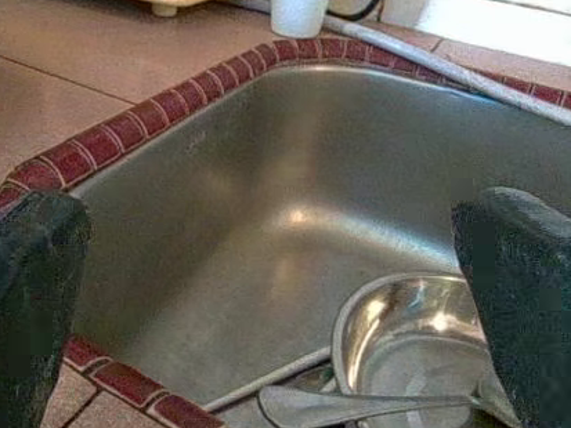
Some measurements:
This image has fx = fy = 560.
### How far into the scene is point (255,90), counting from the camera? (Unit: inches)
14.6 inches

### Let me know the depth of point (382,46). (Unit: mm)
414 millimeters

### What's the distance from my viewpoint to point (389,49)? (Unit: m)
0.412 meters

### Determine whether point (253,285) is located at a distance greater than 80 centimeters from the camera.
no

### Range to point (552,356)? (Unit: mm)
80 millimeters

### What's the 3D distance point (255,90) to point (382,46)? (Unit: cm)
11.0 centimeters

